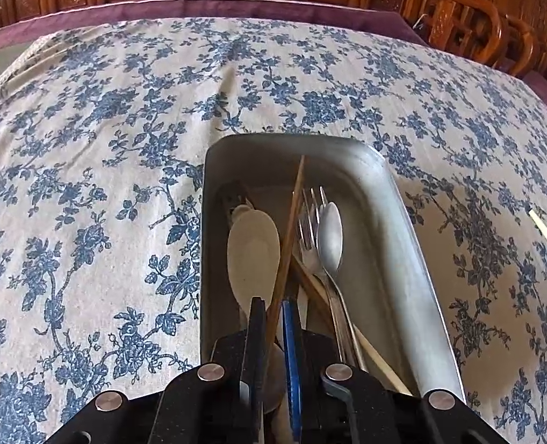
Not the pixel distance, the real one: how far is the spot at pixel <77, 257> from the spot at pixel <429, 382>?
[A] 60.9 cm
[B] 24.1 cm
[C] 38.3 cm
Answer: B
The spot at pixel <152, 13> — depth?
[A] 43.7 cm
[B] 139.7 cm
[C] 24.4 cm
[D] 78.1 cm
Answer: D
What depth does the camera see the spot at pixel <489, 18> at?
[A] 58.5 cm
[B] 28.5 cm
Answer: A
